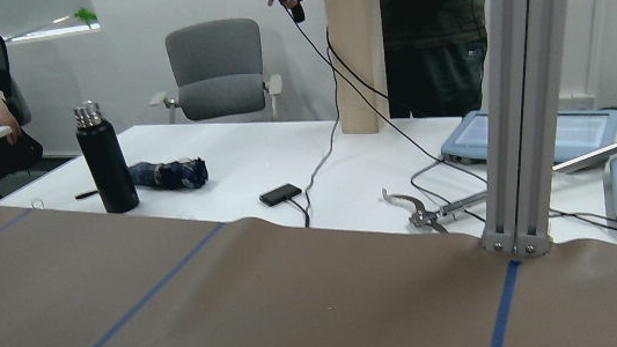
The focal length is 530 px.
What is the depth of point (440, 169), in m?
1.032
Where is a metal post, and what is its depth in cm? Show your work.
Position in the image: (518, 109)
Edge pixels: (488, 113), (556, 115)
Apparent size = √((556 - 488)² + (115 - 113)²) = 68 px
Actual size ≈ 6.0 cm
Distance from the camera = focal length · actual size / apparent size = 530 · 6.0 / 68 = 46.8 cm
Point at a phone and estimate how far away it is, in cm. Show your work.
Position in the image: (281, 193)
Edge pixels: (262, 203), (298, 187)
Apparent size = √((298 - 262)² + (203 - 187)²) = 39 px
Actual size ≈ 7.8 cm
Distance from the camera = focal length · actual size / apparent size = 530 · 7.8 / 39 = 106.0 cm
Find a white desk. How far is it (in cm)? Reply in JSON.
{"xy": [345, 156], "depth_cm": 116.8}
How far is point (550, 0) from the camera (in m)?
0.442
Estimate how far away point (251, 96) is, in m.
2.465
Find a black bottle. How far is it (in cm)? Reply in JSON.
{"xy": [103, 156], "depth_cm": 104.0}
